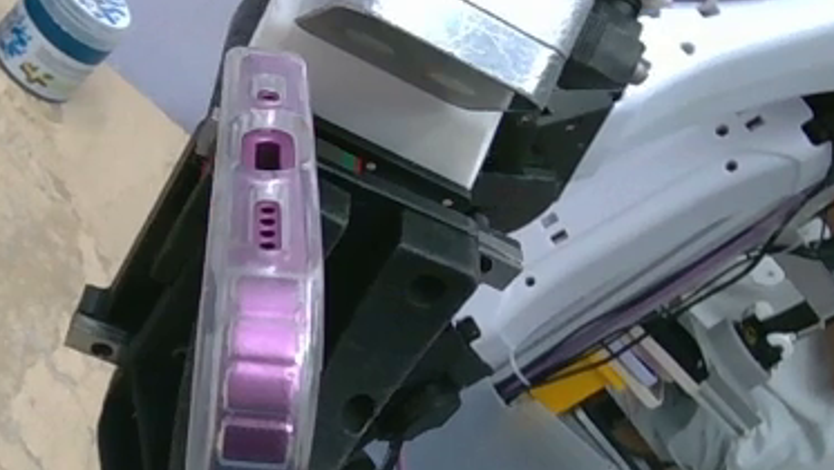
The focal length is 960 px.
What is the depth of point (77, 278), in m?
0.556
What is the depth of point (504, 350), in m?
0.508
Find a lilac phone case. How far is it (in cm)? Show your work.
Pixel: (260, 309)
Endpoints: (190, 455), (308, 467)
Size in pixels = √((308 - 190)² + (467 - 455)²) = 119 px
Real size ≈ 1.1 cm
Distance = focal length · real size / size in pixels = 960 · 1.1 / 119 = 8.9 cm
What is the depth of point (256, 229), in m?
0.094
